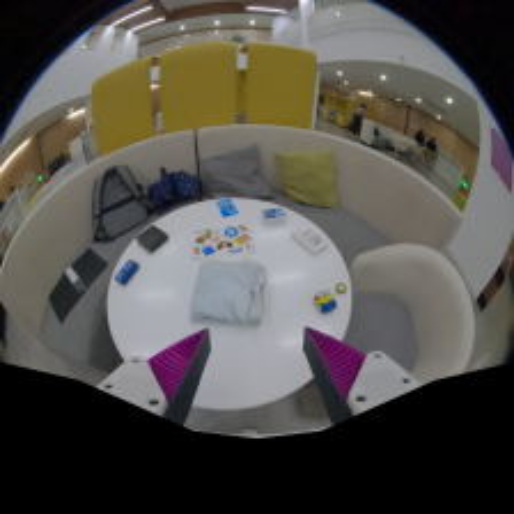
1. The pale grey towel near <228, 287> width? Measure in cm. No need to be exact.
19 cm
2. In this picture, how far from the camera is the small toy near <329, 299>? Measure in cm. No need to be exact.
52 cm
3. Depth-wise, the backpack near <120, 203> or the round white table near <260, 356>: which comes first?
the round white table
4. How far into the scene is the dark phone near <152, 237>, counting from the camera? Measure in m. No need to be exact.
0.68 m
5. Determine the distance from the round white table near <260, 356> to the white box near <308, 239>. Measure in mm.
424 mm
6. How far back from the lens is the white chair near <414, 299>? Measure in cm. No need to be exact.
70 cm
